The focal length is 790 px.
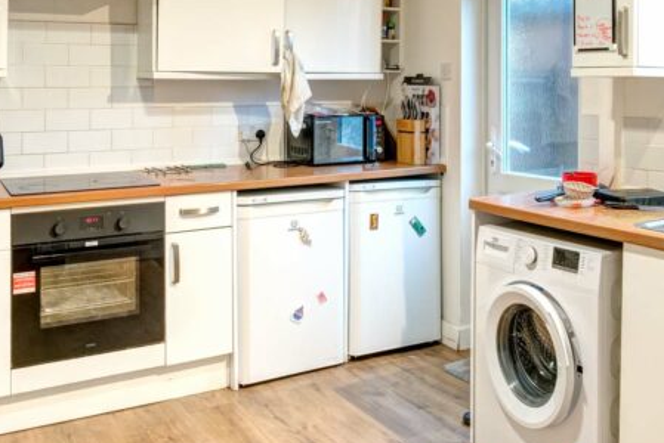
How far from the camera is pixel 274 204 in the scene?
352 centimetres

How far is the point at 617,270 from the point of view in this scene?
7.52 ft

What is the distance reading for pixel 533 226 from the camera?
2.71 meters

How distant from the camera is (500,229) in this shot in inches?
104

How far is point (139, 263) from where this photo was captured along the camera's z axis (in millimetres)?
3314

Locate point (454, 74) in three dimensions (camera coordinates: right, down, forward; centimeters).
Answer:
(61, -73, 379)

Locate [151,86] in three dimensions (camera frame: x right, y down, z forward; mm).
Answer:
(-846, -654, 3848)

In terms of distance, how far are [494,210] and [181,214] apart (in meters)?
1.35

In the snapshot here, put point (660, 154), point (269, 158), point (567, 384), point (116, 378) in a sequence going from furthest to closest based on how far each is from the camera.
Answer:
point (269, 158) > point (116, 378) > point (660, 154) > point (567, 384)

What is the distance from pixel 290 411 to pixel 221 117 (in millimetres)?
1497

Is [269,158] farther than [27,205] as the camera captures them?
Yes

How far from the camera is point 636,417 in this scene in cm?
224

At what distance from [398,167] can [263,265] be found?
0.83 meters

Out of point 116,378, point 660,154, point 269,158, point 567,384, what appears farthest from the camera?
point 269,158

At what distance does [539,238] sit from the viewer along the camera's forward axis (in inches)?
98.0

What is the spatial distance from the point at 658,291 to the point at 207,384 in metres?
2.11

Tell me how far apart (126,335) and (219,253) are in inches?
18.9

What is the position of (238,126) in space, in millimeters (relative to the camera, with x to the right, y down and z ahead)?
(-458, -489, 4039)

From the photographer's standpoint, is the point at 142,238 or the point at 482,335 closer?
the point at 482,335

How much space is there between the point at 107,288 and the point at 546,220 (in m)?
1.77

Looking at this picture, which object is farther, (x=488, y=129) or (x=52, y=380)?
(x=488, y=129)

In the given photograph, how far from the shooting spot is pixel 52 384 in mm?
3253

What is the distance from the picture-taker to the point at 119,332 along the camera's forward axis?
131 inches
